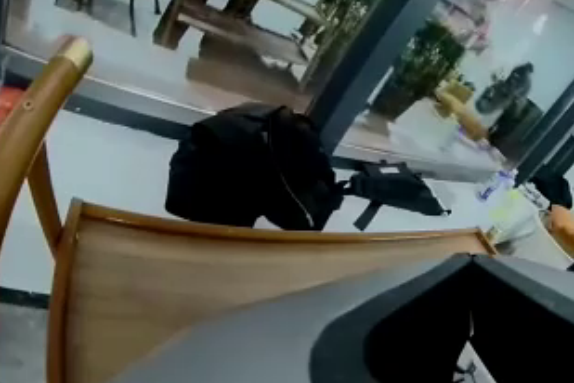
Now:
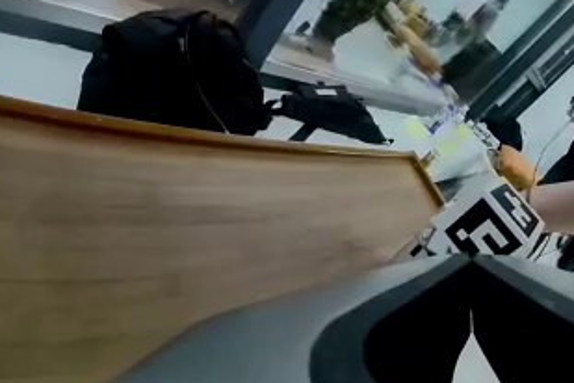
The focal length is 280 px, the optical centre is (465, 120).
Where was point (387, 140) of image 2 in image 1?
[445, 211]
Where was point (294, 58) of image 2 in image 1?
[356, 138]
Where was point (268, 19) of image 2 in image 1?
[341, 111]
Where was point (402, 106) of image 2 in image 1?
[454, 175]
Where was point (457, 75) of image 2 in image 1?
[501, 135]
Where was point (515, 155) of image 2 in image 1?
[566, 214]
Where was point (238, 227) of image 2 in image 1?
hidden
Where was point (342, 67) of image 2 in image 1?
[397, 142]
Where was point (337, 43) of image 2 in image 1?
[395, 121]
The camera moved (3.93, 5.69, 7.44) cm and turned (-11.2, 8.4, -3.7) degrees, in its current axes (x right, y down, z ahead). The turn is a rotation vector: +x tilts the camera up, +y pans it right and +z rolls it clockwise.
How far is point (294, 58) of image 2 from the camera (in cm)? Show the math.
Same point in image 1: (356, 138)
Lens distortion: too large to triangulate
Depth by eye ~ 82.2 cm
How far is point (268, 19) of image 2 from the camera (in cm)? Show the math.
Same point in image 1: (341, 111)
Lens distortion: too large to triangulate
Depth by eye ~ 57.1 cm
